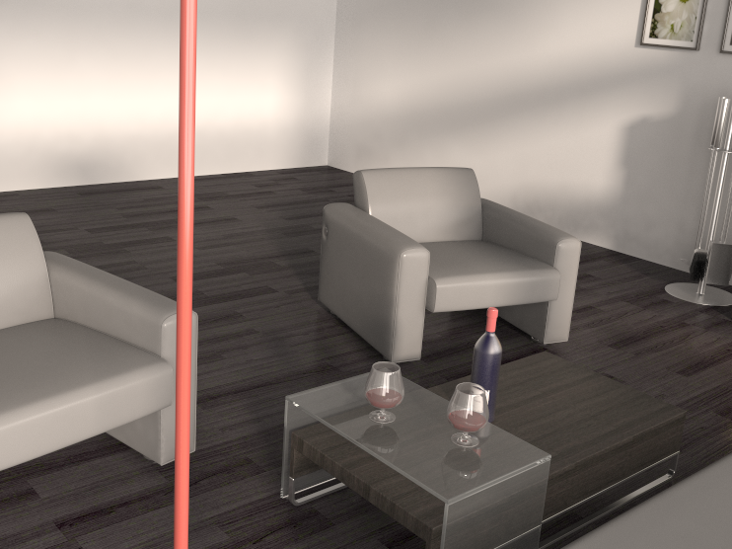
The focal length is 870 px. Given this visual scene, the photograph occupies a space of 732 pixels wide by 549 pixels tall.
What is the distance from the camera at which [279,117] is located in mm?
7620

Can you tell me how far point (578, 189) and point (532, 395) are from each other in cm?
333

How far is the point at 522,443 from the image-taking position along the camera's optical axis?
2.43 m

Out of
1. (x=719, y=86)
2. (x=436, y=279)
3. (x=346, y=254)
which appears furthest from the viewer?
(x=719, y=86)

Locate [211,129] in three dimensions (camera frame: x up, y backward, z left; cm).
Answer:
(120, -722, 128)

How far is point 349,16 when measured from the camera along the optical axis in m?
7.57

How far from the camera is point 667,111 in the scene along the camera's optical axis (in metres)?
5.43

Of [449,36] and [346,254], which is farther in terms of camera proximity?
[449,36]

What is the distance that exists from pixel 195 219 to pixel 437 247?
2314 millimetres

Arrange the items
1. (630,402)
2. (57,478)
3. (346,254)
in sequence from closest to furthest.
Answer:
(57,478), (630,402), (346,254)

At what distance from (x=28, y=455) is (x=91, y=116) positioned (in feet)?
15.3

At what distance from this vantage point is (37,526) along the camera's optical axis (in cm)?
250

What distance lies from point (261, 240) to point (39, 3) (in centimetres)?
239

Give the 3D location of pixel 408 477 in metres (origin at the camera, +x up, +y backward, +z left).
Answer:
(-0.51, -2.23, -0.11)

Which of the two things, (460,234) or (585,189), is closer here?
(460,234)

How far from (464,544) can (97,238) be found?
3702 mm

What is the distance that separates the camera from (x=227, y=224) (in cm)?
581

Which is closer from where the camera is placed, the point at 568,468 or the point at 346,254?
the point at 568,468

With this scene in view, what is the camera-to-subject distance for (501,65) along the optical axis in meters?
6.37

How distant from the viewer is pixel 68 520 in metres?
2.54

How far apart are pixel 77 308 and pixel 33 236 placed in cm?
30

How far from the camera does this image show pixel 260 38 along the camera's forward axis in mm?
7278

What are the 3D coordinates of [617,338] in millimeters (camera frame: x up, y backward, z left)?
(-310, -4278, -1226)
